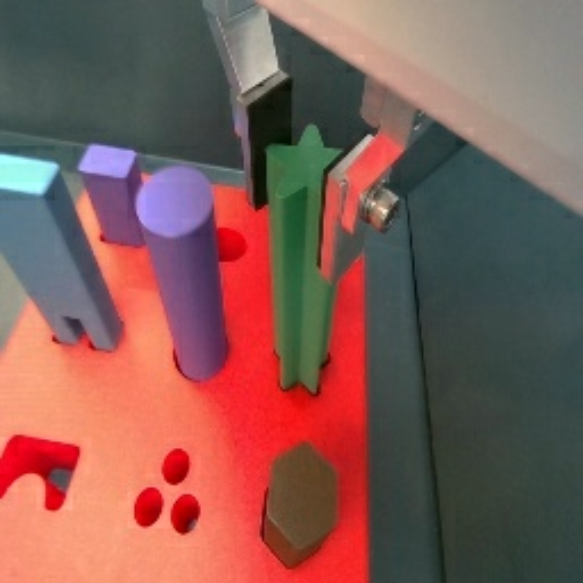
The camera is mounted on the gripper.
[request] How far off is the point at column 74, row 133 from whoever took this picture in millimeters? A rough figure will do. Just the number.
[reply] 386
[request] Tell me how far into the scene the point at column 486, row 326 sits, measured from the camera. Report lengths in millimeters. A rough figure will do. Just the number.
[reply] 259
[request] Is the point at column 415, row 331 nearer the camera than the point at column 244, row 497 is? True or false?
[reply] False.
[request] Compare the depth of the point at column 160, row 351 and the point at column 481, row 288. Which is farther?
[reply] point at column 481, row 288
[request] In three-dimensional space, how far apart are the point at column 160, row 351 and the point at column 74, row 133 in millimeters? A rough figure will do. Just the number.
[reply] 269
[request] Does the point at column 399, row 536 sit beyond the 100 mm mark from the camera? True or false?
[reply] True.
